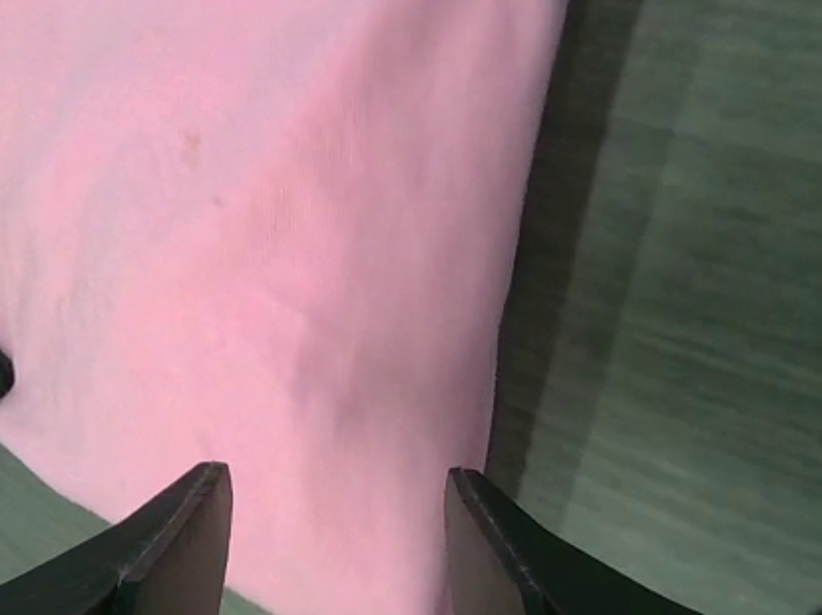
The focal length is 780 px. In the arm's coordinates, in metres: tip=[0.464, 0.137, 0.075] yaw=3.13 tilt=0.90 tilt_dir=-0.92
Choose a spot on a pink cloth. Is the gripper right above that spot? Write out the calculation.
Pink cloth: pixel (235, 138)
Where the gripper would land: (440, 442)
Offset right in the image ≈ -0.058 m
Offset up in the image ≈ 0.069 m
Image right, in the arm's axes = (cos(yaw), sin(yaw)) = (cos(3.13), sin(3.13)) = (-1.000, 0.012)
Image up, in the arm's axes = (-sin(yaw), cos(yaw)) = (-0.012, -1.000)
Move = offset right × image right + offset up × image up = -0.058 × (-1.000, 0.012) + 0.069 × (-0.012, -1.000) = (0.057, -0.070) m
Target = tip + move = (0.464, 0.137) + (0.057, -0.070) = (0.521, 0.067) m
Length of the move = √(0.057² + (-0.070)²) = 0.090 m
Lined up (within 0.02 m)? 0.090 ≥ 0.02, so no
